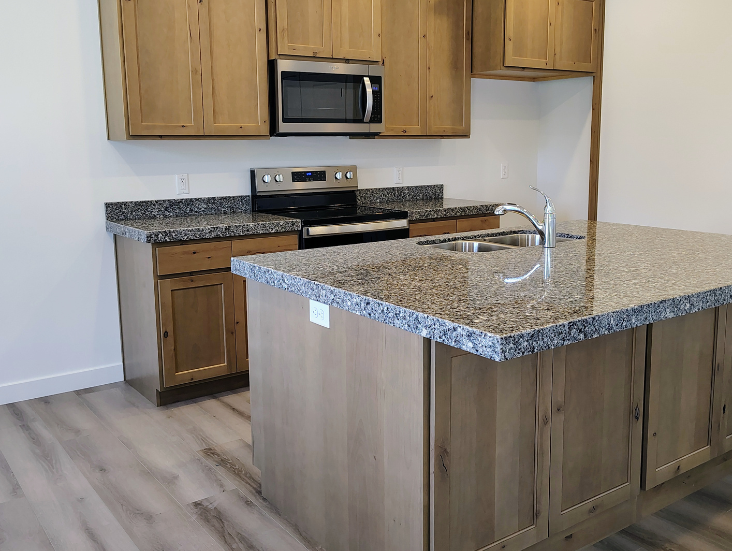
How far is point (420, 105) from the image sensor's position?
14.8ft

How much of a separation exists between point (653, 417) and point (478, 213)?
7.92 ft

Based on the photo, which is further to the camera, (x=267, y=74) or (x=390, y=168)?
(x=390, y=168)

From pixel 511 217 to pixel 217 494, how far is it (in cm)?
339

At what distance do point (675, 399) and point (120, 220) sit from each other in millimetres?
2787

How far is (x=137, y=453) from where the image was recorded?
9.74ft

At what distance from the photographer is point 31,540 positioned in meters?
2.33

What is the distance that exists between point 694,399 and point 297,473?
1.32m

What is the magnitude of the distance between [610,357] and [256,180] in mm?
2579

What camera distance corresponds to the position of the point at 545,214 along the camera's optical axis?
2554 mm

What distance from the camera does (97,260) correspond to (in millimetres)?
3755

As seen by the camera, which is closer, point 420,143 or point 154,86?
point 154,86

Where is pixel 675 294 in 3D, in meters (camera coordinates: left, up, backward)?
(-0.76, -0.05, -1.71)

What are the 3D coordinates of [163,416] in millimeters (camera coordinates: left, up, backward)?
(948, -658, -3385)

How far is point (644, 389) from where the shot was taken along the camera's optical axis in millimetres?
2135

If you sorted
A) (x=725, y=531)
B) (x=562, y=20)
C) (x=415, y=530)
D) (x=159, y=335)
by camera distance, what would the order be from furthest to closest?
1. (x=562, y=20)
2. (x=159, y=335)
3. (x=725, y=531)
4. (x=415, y=530)

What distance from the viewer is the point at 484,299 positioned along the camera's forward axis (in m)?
1.67

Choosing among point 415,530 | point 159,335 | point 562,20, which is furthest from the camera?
point 562,20

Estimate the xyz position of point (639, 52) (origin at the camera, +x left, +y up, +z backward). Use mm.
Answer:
(-1830, 1491, -4660)

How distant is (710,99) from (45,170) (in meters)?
3.81

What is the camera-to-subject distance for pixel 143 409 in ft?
11.4

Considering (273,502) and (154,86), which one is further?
(154,86)

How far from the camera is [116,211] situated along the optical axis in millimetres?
3748
